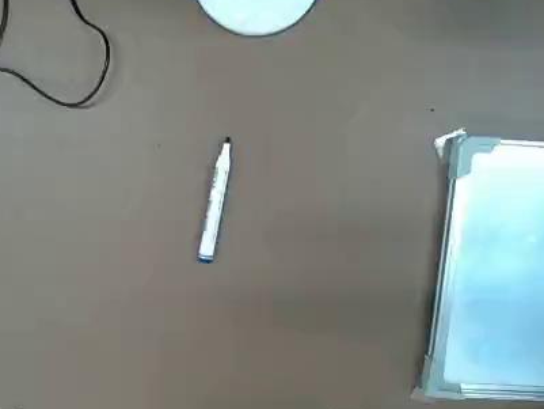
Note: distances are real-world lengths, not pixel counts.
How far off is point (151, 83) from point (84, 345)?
0.299 metres

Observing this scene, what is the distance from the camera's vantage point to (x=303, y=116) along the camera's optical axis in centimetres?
58.4

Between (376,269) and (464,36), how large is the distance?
0.873ft

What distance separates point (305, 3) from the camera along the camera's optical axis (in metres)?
0.569

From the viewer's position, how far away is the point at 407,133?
1.971 feet

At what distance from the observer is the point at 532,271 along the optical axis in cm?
62.3

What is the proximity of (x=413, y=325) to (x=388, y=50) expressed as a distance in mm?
304

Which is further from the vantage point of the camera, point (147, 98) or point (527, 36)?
point (527, 36)

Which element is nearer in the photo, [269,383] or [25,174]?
[25,174]

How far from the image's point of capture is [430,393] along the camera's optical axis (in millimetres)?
609

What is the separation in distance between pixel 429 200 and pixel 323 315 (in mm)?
173

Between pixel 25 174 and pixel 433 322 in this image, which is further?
pixel 433 322

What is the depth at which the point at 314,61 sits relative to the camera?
0.582 metres

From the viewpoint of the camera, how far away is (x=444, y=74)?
602 millimetres

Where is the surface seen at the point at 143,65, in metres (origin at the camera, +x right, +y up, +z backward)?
(-0.137, 0.146, -0.558)

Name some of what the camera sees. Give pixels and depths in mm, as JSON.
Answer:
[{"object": "marker", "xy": [213, 203], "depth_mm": 569}]

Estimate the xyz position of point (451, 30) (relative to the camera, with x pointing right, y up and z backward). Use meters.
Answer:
(0.187, 0.183, -0.599)

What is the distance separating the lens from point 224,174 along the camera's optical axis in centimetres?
56.9
